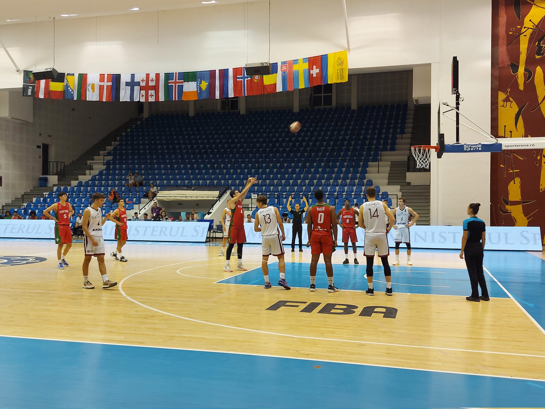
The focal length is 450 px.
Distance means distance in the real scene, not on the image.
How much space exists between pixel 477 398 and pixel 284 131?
26.8m

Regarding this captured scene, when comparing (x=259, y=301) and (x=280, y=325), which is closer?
(x=280, y=325)

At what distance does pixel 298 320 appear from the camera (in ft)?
21.5

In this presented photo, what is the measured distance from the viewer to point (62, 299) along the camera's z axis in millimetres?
8062

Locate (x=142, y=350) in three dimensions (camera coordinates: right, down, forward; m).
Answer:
(-1.49, 1.67, 5.20)

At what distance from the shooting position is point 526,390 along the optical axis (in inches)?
160

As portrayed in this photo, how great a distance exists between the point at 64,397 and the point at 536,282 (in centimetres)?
993

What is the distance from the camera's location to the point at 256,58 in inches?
845

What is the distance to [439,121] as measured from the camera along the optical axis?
562 inches

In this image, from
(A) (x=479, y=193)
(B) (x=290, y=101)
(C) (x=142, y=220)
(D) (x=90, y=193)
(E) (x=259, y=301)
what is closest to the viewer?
(E) (x=259, y=301)

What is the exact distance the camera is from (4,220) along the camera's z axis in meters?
23.2

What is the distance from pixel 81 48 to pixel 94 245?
18.6 meters

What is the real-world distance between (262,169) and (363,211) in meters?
17.9

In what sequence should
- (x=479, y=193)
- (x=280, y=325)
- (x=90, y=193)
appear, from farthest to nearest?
(x=90, y=193) → (x=479, y=193) → (x=280, y=325)

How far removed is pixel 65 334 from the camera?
19.2 feet

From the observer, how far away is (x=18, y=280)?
10148mm

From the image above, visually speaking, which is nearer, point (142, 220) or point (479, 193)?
point (479, 193)

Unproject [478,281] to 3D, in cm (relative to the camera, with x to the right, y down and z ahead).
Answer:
(379, 141, 834)

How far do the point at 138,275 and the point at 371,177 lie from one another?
1629 centimetres

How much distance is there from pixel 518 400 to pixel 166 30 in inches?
896

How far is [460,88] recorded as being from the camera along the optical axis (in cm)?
1905

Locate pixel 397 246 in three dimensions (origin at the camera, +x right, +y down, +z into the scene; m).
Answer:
(3.55, 1.20, 12.87)

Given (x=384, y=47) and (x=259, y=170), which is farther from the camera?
(x=259, y=170)
